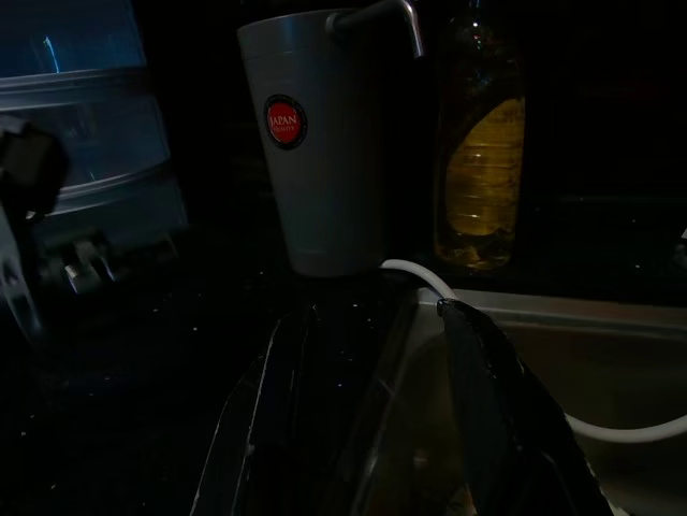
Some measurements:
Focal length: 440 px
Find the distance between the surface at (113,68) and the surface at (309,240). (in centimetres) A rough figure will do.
26 centimetres

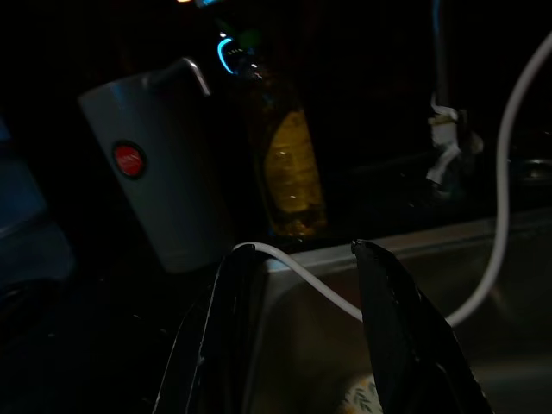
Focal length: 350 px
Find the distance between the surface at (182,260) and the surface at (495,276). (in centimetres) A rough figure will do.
37 centimetres

